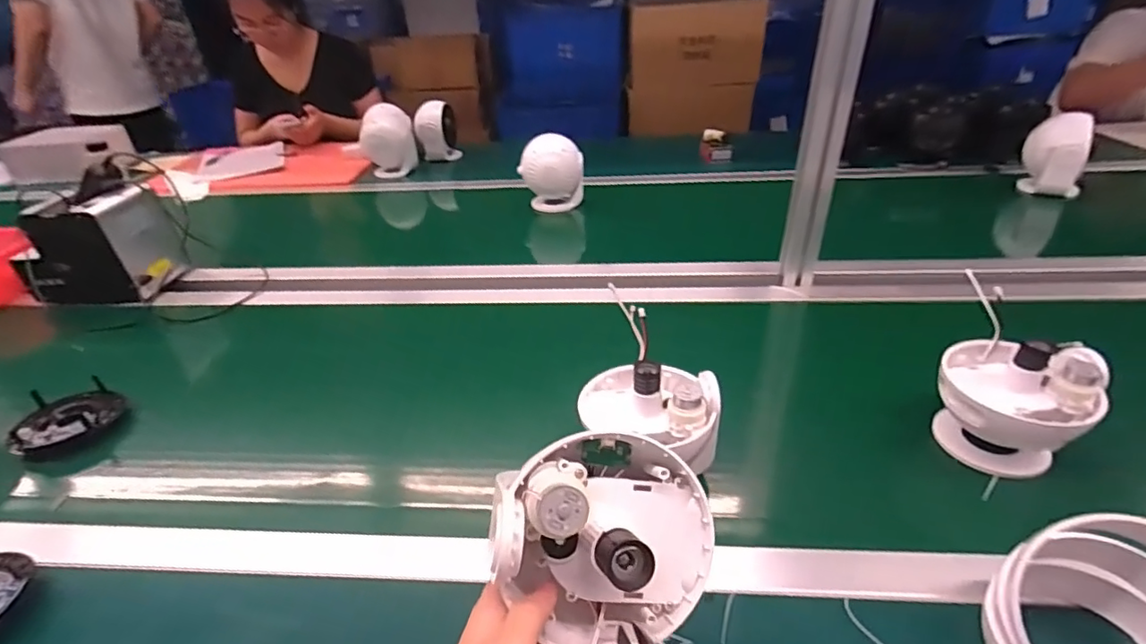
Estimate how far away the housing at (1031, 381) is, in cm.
49.5
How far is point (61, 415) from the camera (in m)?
0.589
